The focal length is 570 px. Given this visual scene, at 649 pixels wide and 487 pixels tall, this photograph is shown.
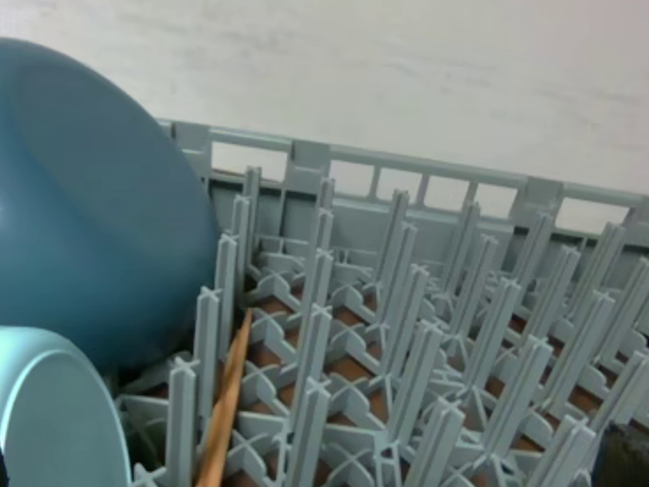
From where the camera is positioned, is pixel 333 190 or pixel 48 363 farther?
pixel 333 190

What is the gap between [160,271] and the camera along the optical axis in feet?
0.91

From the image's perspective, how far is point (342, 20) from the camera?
554mm

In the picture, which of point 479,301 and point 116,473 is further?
point 479,301

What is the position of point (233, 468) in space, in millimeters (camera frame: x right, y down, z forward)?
(-44, 108, 267)

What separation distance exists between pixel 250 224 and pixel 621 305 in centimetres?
27.1

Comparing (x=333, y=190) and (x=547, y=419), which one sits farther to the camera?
(x=333, y=190)

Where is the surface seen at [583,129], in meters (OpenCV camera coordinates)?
(0.252, -0.111, 0.570)

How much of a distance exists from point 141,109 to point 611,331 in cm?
33.6

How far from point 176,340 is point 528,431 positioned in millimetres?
201

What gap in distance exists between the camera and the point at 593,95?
0.56m

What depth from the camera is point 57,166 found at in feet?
0.81

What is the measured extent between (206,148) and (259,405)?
0.723 feet

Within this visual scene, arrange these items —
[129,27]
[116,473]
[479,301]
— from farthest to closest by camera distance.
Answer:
[129,27] > [479,301] > [116,473]

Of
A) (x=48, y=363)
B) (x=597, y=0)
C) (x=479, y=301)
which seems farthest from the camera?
(x=597, y=0)

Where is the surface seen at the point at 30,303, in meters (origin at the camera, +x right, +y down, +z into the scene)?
(-0.124, 0.025, 0.234)

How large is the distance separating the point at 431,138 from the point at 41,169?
16.85 inches

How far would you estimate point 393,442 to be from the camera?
292mm

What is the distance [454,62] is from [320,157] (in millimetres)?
202

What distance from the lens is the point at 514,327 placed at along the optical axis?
420mm

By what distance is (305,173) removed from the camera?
44.9 centimetres

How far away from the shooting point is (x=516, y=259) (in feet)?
1.54

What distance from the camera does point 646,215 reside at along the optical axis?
0.46m
